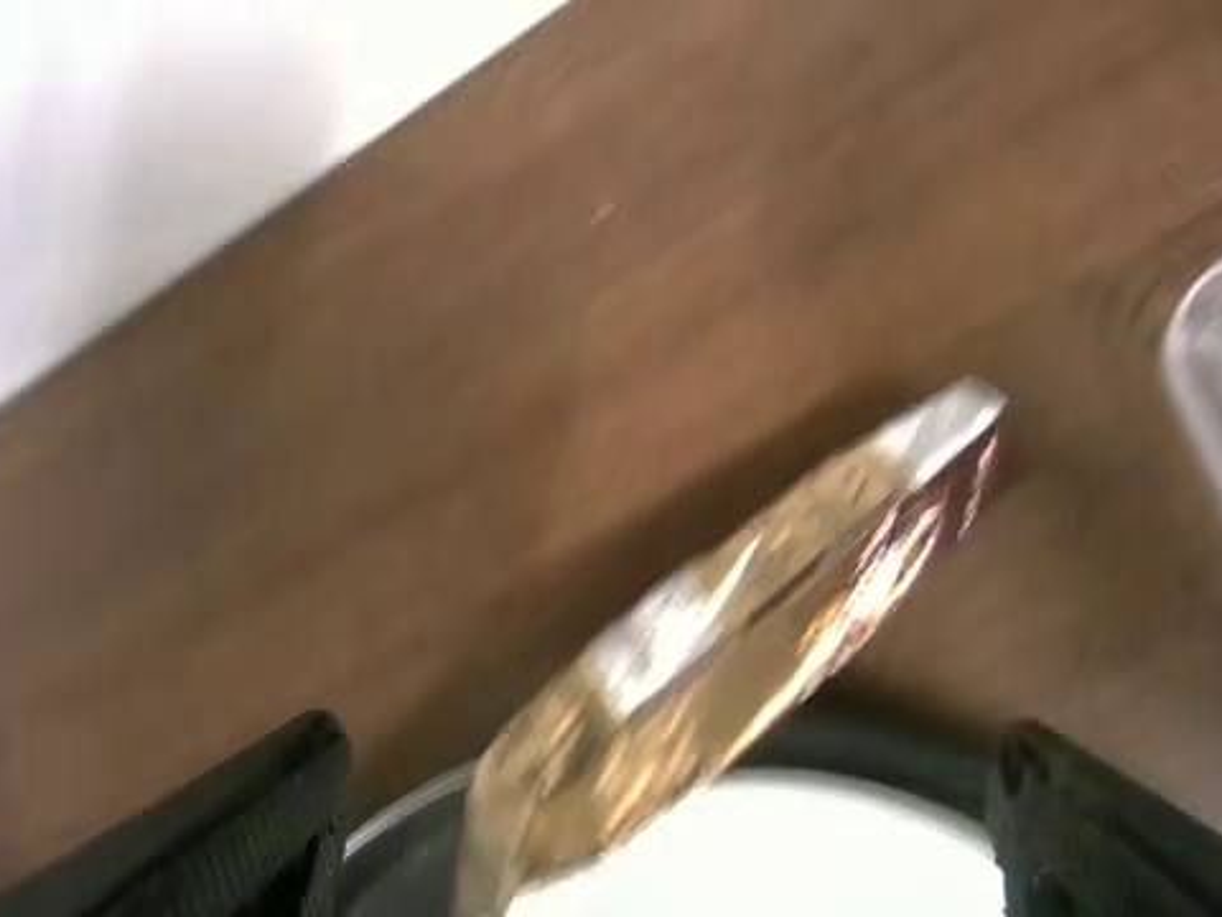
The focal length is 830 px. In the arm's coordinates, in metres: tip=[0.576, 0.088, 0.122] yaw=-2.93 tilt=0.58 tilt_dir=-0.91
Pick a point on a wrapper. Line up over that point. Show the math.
Wrapper: at (747, 612)
Going straight down, the gripper lands at: (782, 651)
Error right in the picture ≈ -0.008 m
Error up in the picture ≈ 0.008 m
Picture right, in the arm's axes = (cos(yaw), sin(yaw)) = (cos(-2.93), sin(-2.93)) = (-0.978, -0.210)
Picture up, in the arm's axes = (-sin(yaw), cos(yaw)) = (0.210, -0.978)
Move = error right · picture right + error up · picture up = -0.008 · (-0.978, -0.210) + 0.008 · (0.210, -0.978) = (0.010, -0.006) m
Goal = tip + move = (0.576, 0.088) + (0.010, -0.006) = (0.586, 0.082) m
Length of the move = √(0.010² + (-0.006)²) = 0.012 m
Lined up before the move (within 0.02 m)? 0.012 < 0.02, so yes
